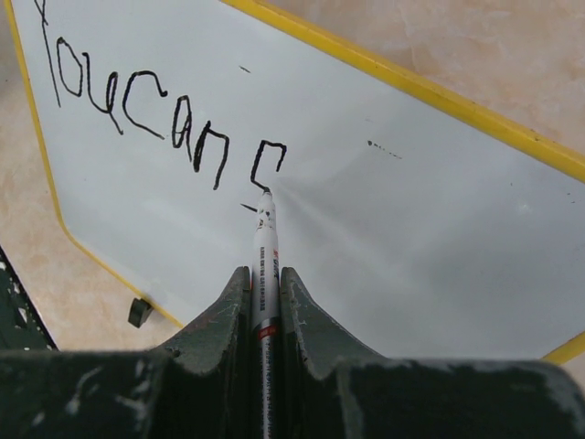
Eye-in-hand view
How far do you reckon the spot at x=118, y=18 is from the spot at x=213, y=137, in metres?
around 0.07 metres
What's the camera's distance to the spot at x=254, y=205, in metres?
around 0.21 metres
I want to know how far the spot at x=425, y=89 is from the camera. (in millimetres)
around 139 millimetres
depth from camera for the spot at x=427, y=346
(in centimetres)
around 20 centimetres
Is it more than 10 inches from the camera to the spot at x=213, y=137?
no
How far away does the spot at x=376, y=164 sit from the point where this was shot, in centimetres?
around 16 centimetres
